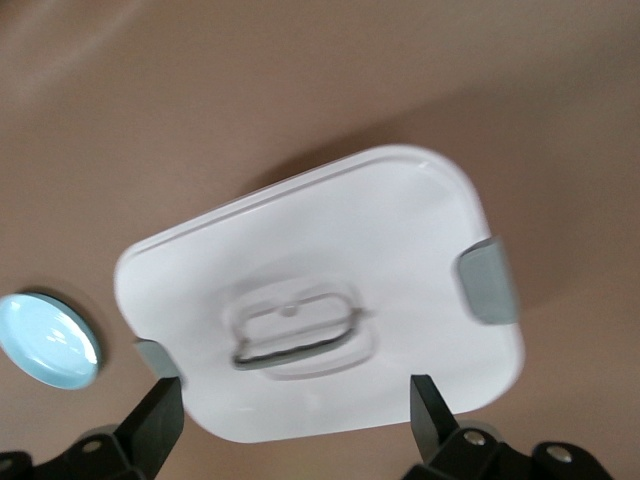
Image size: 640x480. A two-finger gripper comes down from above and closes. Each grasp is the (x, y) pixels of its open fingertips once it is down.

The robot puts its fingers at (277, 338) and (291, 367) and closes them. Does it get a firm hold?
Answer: Yes

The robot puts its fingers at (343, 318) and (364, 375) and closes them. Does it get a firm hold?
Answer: No

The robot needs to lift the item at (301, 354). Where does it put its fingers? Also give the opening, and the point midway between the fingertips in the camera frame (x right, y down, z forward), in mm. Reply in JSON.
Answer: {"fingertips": [[284, 337], [298, 366]], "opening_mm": 32, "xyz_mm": [-27, 96, 335]}

